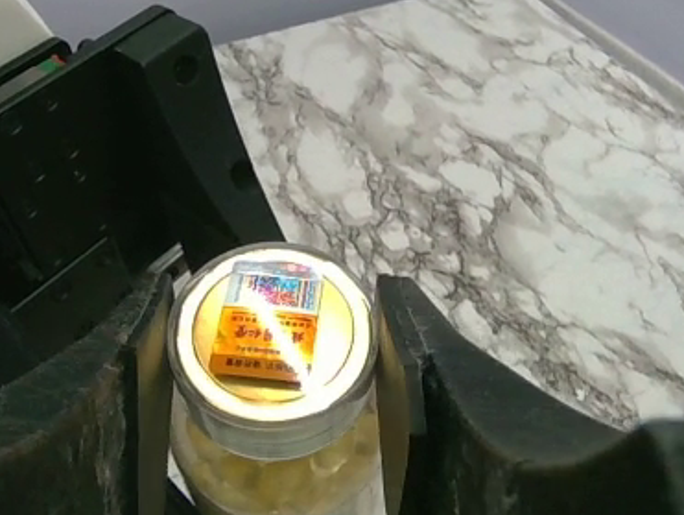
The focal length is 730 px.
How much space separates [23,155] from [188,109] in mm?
40

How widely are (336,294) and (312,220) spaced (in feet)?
1.41

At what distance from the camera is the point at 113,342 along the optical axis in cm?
10.5

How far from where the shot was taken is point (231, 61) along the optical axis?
0.69m

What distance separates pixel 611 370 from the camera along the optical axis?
0.50 metres

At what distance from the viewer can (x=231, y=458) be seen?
0.14 m

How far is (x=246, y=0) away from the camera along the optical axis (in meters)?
0.73

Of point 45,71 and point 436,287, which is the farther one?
point 436,287

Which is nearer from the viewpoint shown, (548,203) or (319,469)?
(319,469)

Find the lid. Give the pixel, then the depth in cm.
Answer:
(275, 327), 13.5 cm

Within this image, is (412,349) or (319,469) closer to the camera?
(412,349)

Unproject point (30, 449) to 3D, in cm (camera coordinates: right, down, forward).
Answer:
(-2.9, 1.8, 6.7)

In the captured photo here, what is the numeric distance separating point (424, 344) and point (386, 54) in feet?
2.12

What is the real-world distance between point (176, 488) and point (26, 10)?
11.7 cm

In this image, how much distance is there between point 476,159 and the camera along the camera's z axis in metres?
0.63

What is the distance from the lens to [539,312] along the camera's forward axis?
1.733ft

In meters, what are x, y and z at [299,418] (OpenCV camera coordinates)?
(-0.007, 0.027, 0.128)

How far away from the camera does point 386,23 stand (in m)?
0.75
